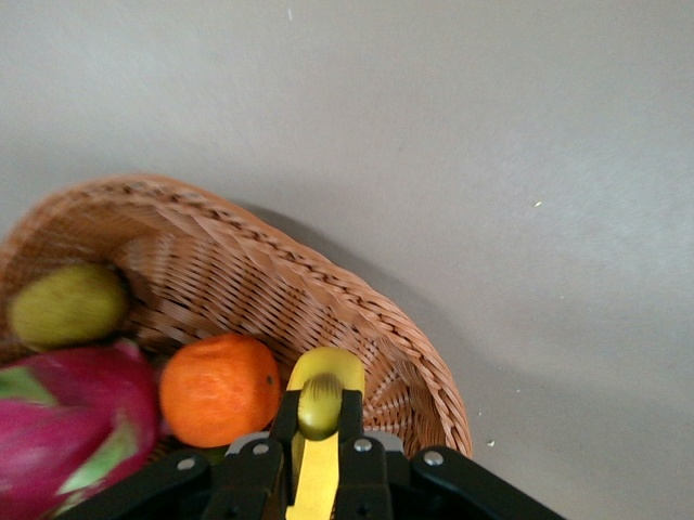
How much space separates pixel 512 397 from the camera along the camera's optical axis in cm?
30.4

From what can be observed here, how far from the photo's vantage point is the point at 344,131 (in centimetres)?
29.0

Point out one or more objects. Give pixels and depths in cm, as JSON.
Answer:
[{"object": "small olive-green fruit", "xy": [67, 304], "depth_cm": 27.0}, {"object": "magenta dragon fruit", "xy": [67, 417], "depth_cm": 22.2}, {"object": "bumpy orange fruit", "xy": [219, 389], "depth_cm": 25.2}, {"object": "long yellow banana", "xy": [322, 428], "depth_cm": 14.0}]

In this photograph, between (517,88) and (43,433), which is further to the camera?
(517,88)

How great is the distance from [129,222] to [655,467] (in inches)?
16.06

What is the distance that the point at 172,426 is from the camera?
10.24 inches

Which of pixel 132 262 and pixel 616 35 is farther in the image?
pixel 132 262

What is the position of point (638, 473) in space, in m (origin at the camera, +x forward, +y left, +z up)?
(0.300, -0.208, -0.153)

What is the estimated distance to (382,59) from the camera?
0.280 metres

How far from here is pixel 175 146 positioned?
309 mm

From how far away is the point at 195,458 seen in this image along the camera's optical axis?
0.366ft

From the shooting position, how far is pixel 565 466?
30.7 cm

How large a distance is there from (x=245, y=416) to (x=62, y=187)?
0.763 ft

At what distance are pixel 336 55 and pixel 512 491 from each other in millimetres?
273

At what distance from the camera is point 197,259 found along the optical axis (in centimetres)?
30.5

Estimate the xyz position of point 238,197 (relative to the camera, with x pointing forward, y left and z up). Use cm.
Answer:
(30.8, 8.2, 4.7)

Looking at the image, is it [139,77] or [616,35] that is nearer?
[616,35]

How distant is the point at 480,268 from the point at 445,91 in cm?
12.2
